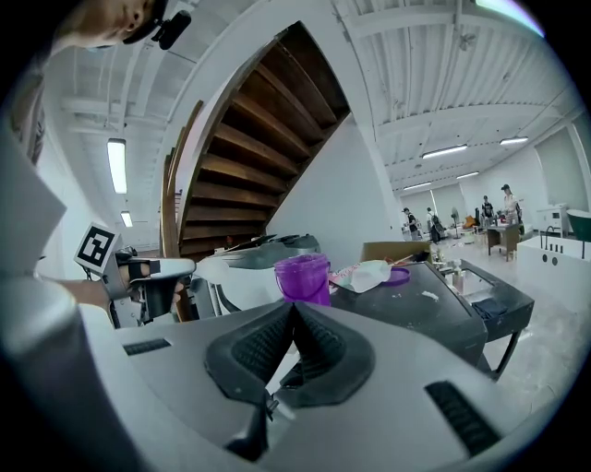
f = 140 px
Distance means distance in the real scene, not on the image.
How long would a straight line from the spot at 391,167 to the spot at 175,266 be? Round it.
15 feet
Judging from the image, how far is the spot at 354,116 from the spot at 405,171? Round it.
11 feet
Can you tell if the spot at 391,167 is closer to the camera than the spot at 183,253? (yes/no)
no
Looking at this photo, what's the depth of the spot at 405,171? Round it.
11 feet
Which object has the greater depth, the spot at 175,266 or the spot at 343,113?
the spot at 343,113
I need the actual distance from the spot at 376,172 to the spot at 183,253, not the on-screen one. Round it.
8 feet
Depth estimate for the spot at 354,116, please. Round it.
4 feet
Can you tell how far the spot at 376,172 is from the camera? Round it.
5 feet
